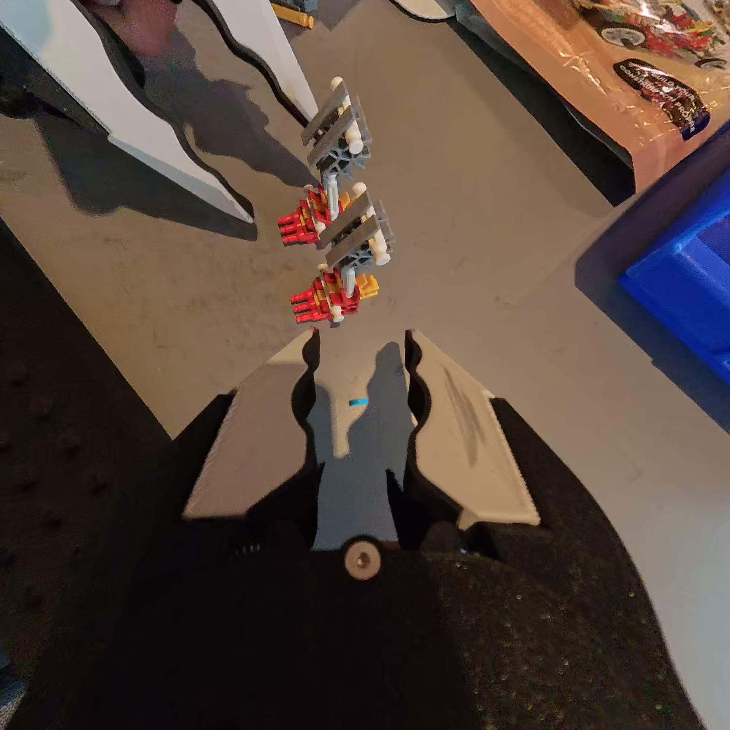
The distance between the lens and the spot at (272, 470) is seventy-one millimetres.
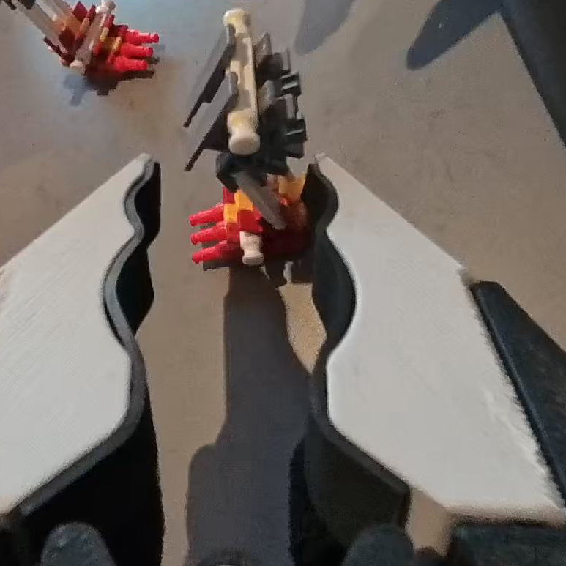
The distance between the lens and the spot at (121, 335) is eighty-six millimetres.
